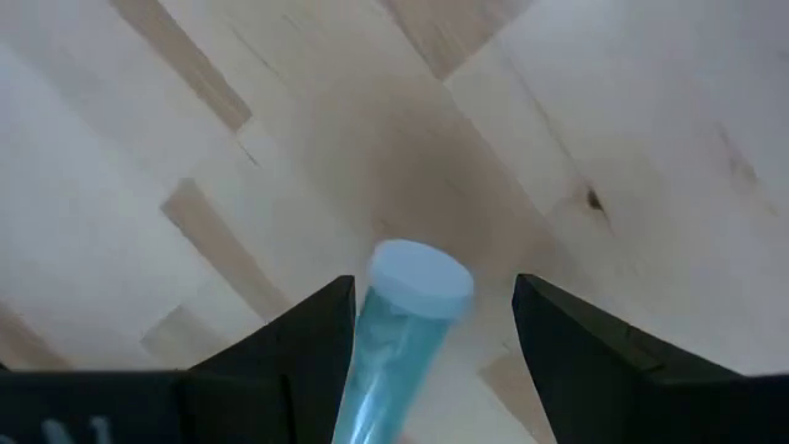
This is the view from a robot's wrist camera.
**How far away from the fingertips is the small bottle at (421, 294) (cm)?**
0.6 cm

